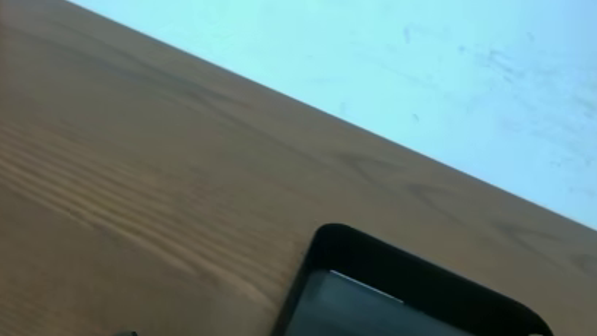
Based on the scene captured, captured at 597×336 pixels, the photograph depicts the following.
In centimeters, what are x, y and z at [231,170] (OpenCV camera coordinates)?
(-6.1, 0.3, 44.3)

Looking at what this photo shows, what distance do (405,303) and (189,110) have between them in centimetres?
30.0

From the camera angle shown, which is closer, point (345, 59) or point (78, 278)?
point (78, 278)

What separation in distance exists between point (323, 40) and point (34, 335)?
0.426 meters

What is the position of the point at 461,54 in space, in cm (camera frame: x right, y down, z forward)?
(18.6, -12.8, 53.3)

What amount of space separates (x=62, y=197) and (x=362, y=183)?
0.281 m

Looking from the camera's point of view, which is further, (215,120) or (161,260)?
(215,120)

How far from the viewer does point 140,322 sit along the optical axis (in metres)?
0.281

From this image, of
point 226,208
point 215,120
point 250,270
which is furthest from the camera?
point 215,120

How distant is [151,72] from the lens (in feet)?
1.822

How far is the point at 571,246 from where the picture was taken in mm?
535

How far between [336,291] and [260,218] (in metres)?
0.092

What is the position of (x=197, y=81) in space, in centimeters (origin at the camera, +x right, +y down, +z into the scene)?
(-11.8, -10.2, 57.7)

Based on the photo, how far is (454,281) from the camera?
0.341 m

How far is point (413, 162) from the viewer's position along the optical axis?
58.1cm

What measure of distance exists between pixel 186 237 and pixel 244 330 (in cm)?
8.9

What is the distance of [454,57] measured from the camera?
0.536m

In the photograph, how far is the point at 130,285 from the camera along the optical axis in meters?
0.301

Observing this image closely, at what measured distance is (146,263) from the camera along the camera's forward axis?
32.0cm

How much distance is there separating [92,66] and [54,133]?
0.143 meters

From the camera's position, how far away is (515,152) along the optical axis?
571 millimetres

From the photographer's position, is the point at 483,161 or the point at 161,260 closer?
the point at 161,260

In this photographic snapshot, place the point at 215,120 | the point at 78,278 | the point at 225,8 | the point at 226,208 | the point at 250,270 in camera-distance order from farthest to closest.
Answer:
the point at 225,8
the point at 215,120
the point at 226,208
the point at 250,270
the point at 78,278
